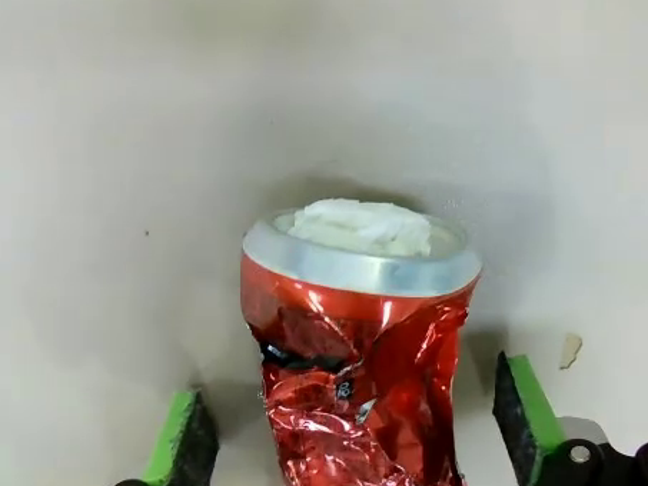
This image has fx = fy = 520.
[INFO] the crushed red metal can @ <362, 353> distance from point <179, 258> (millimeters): 60
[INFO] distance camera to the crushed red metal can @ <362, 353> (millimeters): 102
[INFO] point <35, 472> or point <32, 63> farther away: point <35, 472>
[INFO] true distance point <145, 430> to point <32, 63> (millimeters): 114
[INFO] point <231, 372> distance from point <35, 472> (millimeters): 89
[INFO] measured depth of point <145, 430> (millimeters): 149
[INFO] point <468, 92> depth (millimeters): 129
